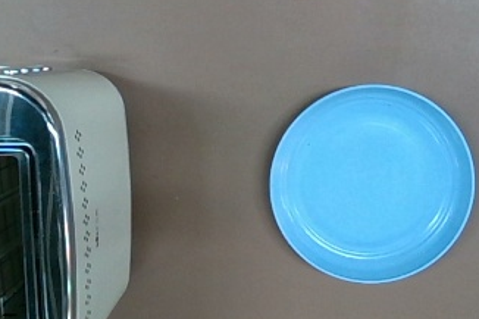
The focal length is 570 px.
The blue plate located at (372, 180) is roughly 20 cm across.
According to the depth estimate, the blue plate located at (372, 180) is 57 cm from the camera.
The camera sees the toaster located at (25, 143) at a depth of 40 cm.
